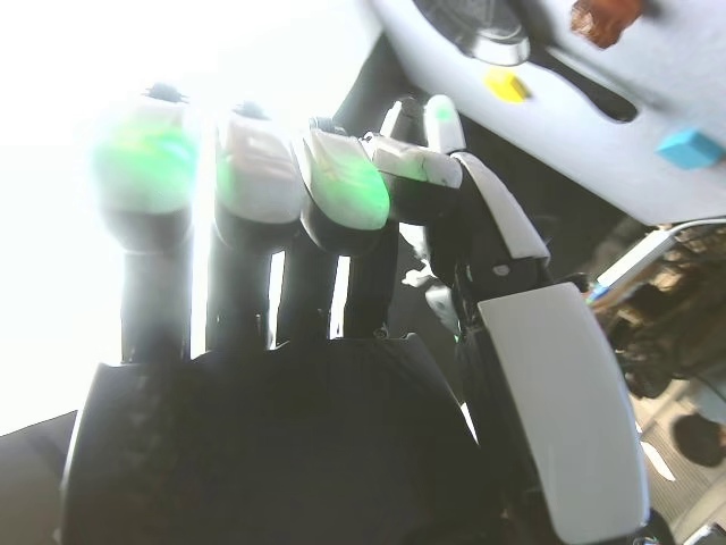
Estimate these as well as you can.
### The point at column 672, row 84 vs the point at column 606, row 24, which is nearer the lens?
The point at column 606, row 24

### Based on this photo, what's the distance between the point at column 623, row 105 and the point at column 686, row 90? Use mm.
79 millimetres

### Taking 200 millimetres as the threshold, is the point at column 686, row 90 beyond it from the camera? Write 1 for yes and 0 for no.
1

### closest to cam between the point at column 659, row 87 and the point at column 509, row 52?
The point at column 659, row 87

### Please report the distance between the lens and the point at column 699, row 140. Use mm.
366 millimetres

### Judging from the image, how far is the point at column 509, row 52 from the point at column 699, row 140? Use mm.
223 millimetres

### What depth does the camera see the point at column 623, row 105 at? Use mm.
387 millimetres

